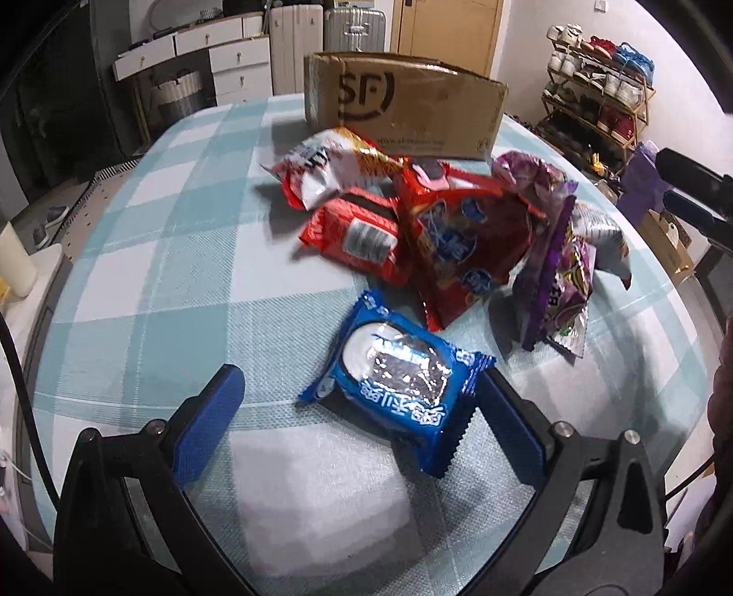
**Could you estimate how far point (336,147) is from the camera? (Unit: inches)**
The depth is 7.3 in.

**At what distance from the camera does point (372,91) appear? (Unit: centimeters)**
It's 21.1 cm away.

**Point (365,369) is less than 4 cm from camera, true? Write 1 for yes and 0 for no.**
0

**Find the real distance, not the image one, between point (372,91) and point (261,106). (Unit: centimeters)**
My estimate is 31.4 cm.

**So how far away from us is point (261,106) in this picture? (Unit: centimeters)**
The camera is 41.3 cm from point (261,106).

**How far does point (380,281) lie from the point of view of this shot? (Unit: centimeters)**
17.7 cm.

